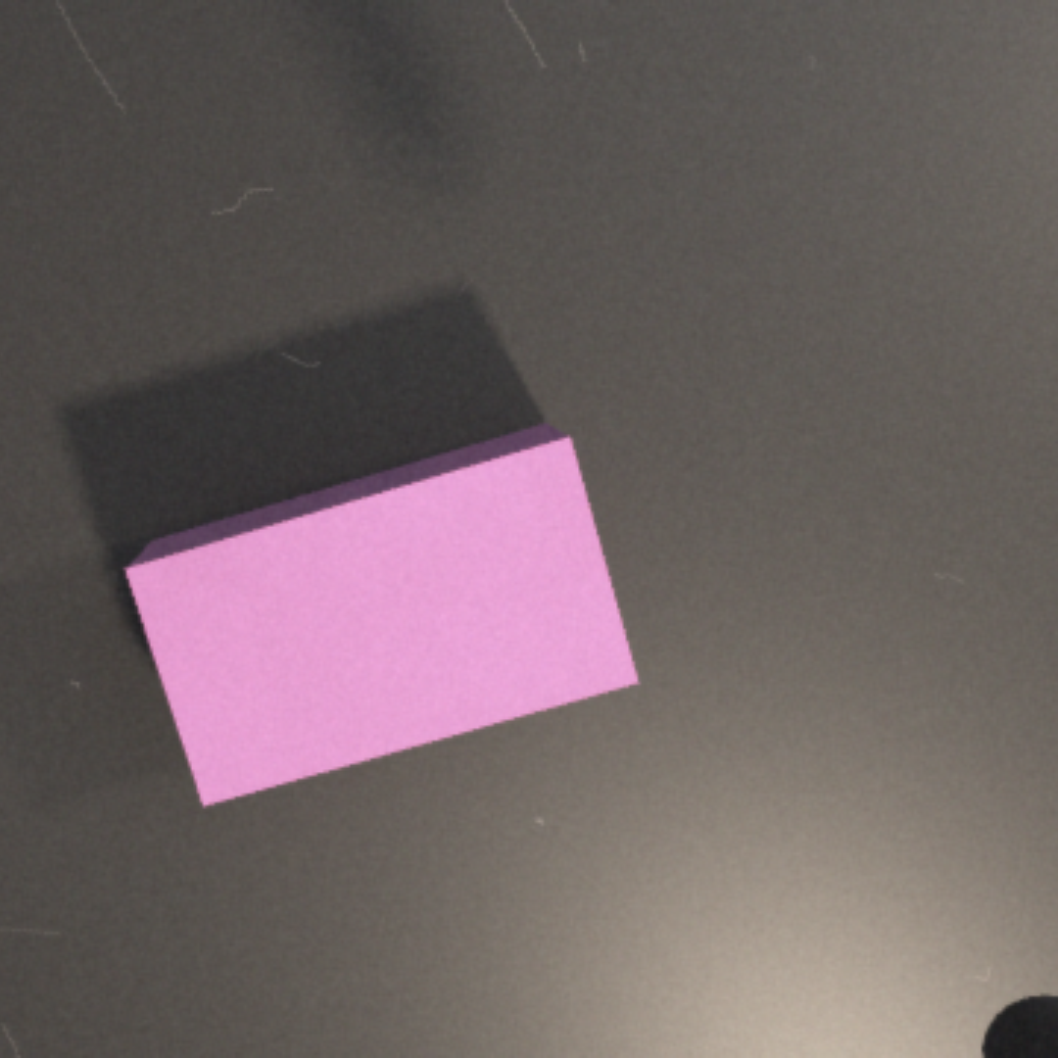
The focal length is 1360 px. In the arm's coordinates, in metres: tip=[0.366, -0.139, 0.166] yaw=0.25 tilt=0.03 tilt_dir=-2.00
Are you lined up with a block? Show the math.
Block: at (383, 612)
Where the gripper would land: (403, 710)
Offset right in the image ≈ -0.004 m
Offset up in the image ≈ 0.023 m
Image right, in the arm's axes = (cos(yaw), sin(yaw)) = (cos(0.25), sin(0.25)) = (0.969, 0.247)
Image up, in the arm's axes = (-sin(yaw), cos(yaw)) = (-0.247, 0.969)
Move = offset right * image right + offset up * image up = -0.004 * (0.969, 0.247) + 0.023 * (-0.247, 0.969) = (-0.010, 0.021) m
Goal = tip + move = (0.366, -0.139) + (-0.010, 0.021) = (0.356, -0.118) m
Distance to move = sqrt((-0.010)^2 + 0.021^2) = 0.023 m
Lined up (within 0.02 m)? 0.023 >= 0.02, so no
